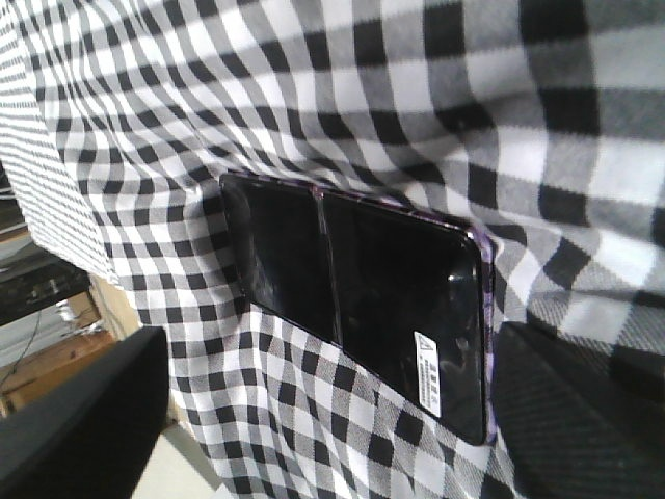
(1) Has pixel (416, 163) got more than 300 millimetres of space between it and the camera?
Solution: no
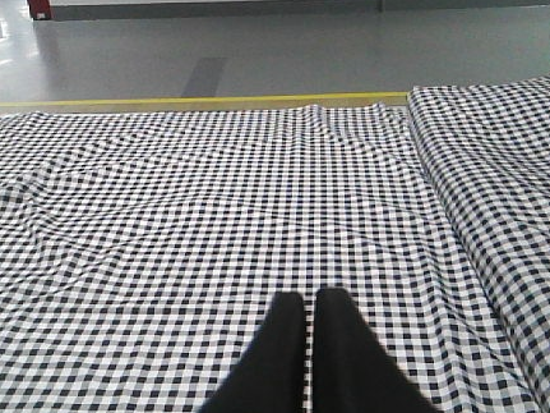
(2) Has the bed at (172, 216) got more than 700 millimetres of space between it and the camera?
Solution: yes
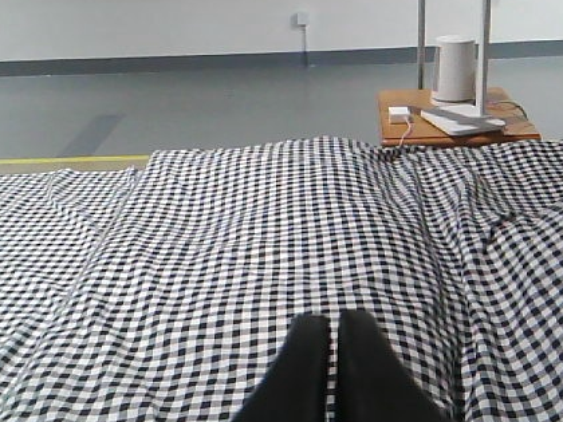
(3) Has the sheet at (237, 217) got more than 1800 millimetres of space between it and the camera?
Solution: no
